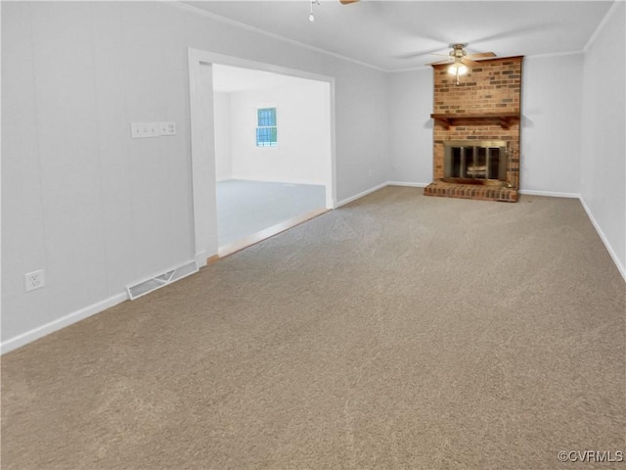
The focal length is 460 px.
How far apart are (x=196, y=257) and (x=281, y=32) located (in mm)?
2509

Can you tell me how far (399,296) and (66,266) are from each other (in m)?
2.21

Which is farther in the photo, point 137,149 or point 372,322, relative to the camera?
point 137,149

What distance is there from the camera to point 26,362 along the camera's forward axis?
243cm

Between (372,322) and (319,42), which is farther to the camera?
(319,42)

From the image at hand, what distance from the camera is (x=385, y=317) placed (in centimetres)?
292

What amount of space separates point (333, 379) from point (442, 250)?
8.31 ft

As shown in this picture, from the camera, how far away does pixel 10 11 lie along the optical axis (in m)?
2.46

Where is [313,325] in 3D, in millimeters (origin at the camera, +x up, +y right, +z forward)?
(-555, 3, 2828)

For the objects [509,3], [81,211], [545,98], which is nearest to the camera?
[81,211]

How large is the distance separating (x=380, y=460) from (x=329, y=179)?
513 cm

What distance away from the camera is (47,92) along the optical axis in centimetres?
268

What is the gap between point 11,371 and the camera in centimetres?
234

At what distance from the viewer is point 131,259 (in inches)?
133

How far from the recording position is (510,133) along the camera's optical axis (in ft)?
24.3

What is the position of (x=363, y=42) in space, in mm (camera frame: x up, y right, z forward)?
(2294, 601, 5500)

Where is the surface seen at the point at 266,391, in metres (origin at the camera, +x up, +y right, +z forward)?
(-0.72, -0.22, 2.14)

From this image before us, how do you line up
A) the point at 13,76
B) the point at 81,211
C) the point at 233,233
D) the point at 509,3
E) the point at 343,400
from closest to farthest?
the point at 343,400 < the point at 13,76 < the point at 81,211 < the point at 509,3 < the point at 233,233

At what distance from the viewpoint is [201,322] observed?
2902 mm

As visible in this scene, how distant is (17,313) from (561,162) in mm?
7368

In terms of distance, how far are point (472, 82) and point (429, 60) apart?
957 mm

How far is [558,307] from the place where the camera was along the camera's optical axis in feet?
9.75
